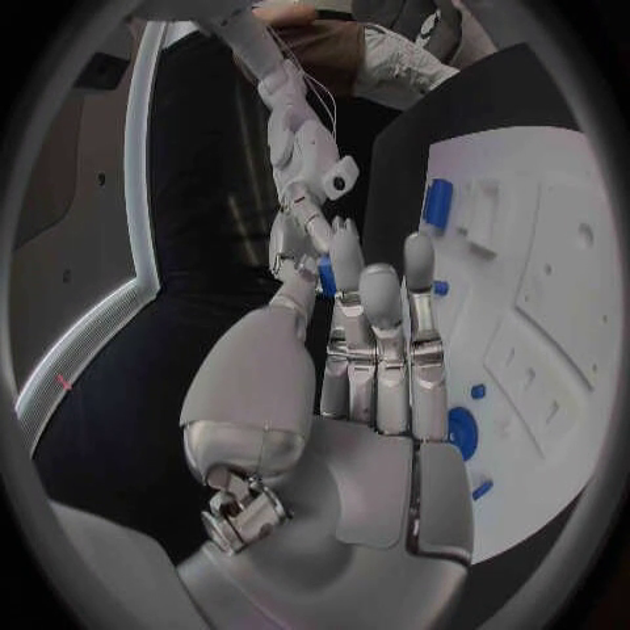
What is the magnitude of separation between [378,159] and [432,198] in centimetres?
37.9

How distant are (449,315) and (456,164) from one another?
0.183 metres

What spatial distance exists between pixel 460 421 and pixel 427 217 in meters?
0.237

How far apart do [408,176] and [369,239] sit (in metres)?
0.255

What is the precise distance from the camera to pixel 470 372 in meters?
0.175

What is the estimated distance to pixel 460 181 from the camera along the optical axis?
0.180 meters

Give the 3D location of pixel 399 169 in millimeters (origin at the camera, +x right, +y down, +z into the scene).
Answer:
(202, -290, 362)

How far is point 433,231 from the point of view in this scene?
0.250 meters

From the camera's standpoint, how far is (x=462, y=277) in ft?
0.634

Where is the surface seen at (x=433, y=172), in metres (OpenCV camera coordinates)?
(0.199, -0.197, 0.233)

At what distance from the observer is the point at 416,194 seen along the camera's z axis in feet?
1.002

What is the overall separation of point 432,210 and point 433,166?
0.091m

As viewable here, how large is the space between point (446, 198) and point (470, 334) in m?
0.157

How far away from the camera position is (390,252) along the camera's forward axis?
0.431 meters

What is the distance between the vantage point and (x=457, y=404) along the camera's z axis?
0.632 feet

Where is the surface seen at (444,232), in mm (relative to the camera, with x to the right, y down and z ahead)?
(195, -102, 226)

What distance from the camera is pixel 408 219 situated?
0.343 metres

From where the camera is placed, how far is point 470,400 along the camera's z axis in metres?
0.169
